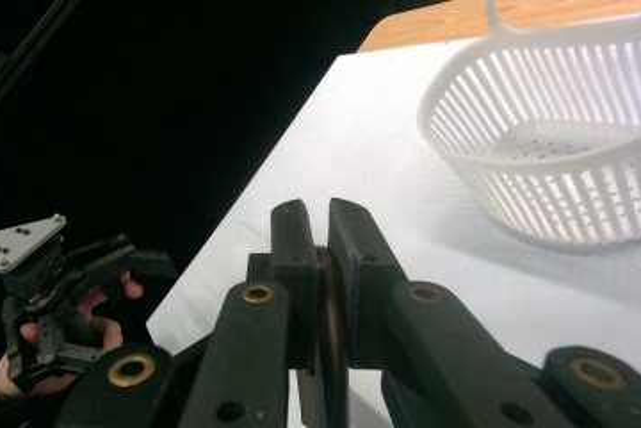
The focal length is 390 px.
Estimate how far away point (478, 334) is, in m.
0.06
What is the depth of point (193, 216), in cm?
118.2
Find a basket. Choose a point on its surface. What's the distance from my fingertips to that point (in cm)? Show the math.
Where the fingertips would meet: at (310, 243), depth ≈ 11.2 cm
Basket: at (540, 109), depth ≈ 27.8 cm
Forward = object depth - fingertip depth = 27.8 - 11.2 = 16.6 cm
Right of the fingertips ≈ 18.0 cm
Down from the fingertips ≈ -8.4 cm
Distance = sqrt(forward^2 + right^2 + down^2) = sqrt(16.6^2 + 18.0^2 + (-8.4)^2) = 25.9 cm
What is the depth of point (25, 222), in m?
0.95
